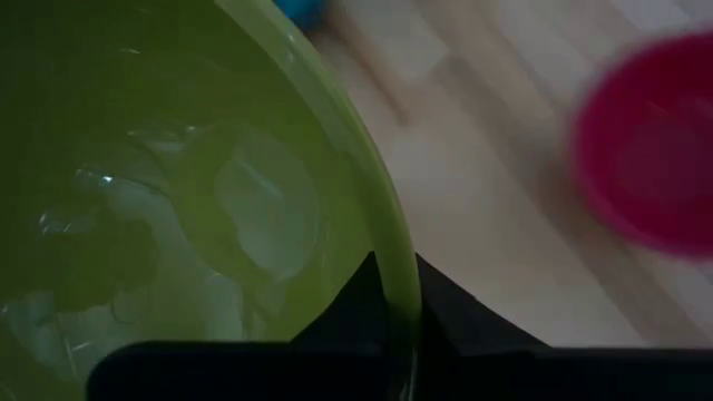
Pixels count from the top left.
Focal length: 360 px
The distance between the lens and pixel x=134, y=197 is 14.6 cm.
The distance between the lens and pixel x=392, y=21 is 28.7 cm.
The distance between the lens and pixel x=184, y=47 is 11.8 cm.
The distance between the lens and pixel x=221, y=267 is 14.5 cm.
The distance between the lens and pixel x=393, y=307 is 7.7 cm.
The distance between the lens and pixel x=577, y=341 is 22.6 cm.
